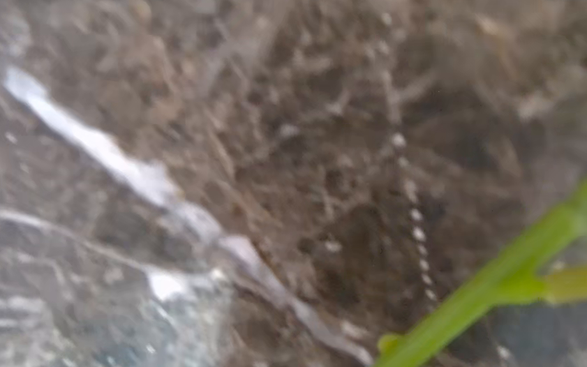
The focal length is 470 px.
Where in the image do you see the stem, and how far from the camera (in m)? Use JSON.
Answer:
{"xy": [446, 317], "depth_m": 0.085}

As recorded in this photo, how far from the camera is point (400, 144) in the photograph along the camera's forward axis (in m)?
0.076

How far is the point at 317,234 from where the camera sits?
0.083m

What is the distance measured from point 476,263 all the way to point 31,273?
0.275 ft

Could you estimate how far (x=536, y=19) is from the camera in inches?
2.66

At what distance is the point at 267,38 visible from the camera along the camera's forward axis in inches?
2.87

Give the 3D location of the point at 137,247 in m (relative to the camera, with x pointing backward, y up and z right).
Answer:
(-0.088, -0.011, -0.029)

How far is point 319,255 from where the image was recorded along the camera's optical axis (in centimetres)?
8.4

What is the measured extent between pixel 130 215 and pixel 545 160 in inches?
2.81

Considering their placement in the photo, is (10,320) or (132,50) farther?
(10,320)

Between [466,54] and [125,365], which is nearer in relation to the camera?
[466,54]

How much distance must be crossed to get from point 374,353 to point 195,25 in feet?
0.209

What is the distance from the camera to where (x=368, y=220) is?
0.081 metres

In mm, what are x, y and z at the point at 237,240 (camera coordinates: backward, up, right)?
(-85, -10, -10)

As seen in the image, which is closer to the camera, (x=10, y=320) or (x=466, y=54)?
(x=466, y=54)

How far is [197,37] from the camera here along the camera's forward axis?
0.074 meters

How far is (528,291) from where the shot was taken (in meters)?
0.081

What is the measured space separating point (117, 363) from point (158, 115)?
5.1 centimetres
